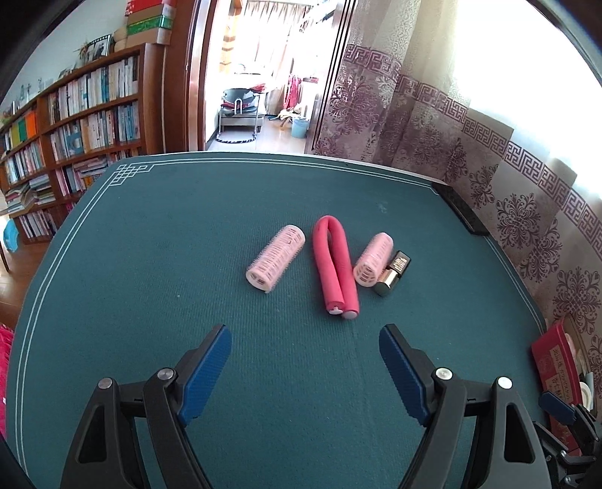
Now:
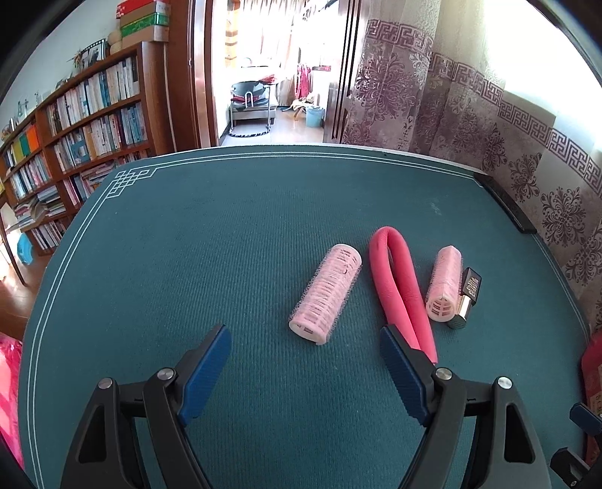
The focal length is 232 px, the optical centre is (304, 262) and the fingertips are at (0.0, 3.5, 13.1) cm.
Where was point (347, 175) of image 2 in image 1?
[310, 180]
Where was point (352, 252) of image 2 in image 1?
[297, 231]
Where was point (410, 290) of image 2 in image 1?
[342, 261]
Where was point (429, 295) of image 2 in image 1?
[356, 264]
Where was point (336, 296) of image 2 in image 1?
[281, 258]
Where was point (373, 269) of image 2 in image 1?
[314, 244]
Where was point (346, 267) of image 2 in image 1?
[291, 239]
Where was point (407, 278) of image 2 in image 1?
[340, 252]
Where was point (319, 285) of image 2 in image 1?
[269, 249]
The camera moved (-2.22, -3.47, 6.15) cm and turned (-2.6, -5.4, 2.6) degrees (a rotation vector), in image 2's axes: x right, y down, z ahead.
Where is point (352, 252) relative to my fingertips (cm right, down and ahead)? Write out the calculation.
In image 1: (297, 231)
Lens distortion: small
Without the rotation = (297, 231) rotated by (2.6, 5.4, -2.6) degrees = (317, 220)
Shift in x = 317 − 352 = -35 px
Pixels from centre = 317 − 304 = 13 px
Depth = (focal length × move right − pixels from centre × move ahead) ÷ shift = (232 × (-2.22) − 13 × 6.15) ÷ (-35) = (-515.04 − 79.95) ÷ (-35) = -594.99 ÷ (-35) = 17.0 cm
Right of the camera = (x − centre x) × depth ÷ focal length = (352 − 304) × 17.0 ÷ 232 = 3.5 cm
Down from the camera = (y − centre y) × depth ÷ focal length = (252 − 262) × 17.0 ÷ 232 = -0.7 cm
From the fingertips = (right, down, depth) − fingertips = (3.5, -0.7, 17.0) − (0.0, 3.5, 13.1) = (3.5, -4.2, 3.9) cm
Would the fingertips close on that exact spot? no
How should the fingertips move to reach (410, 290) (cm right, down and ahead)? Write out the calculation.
In image 1: (342, 261)
Lens distortion: too large to triangulate
Estimated depth ≈ 15.9 cm
Right of the camera ≈ 7.9 cm
Down from the camera ≈ 2.1 cm
From the fingertips = (right, down, depth) − fingertips = (7.9, 2.1, 15.9) − (0.0, 3.5, 13.1) = (7.9, -1.4, 2.8) cm
Would the fingertips close on that exact spot? no
